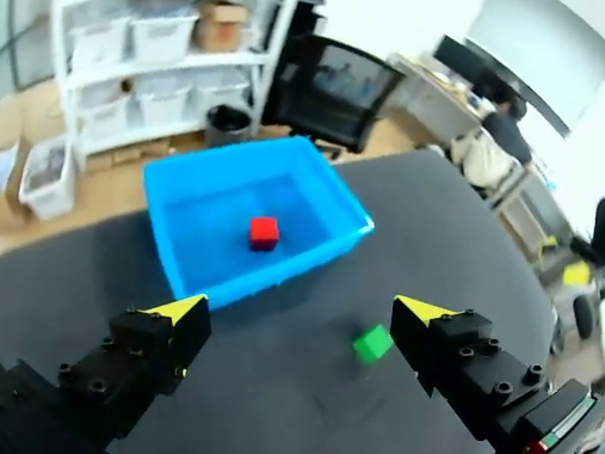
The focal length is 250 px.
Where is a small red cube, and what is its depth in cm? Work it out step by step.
Location: (264, 229)
Endpoints: (264, 218), (264, 251)
Span in pixels = 251 - 218 = 33 px
Real span ~ 4.0 cm
Distance = focal length * real span / span in pixels = 250 * 4.0 / 33 = 30.3 cm
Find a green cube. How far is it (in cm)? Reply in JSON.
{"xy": [370, 347], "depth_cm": 23.5}
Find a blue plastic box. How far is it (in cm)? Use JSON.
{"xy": [207, 195], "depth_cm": 32.5}
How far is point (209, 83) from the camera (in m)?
1.29
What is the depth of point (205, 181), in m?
0.31
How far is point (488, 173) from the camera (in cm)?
147.7
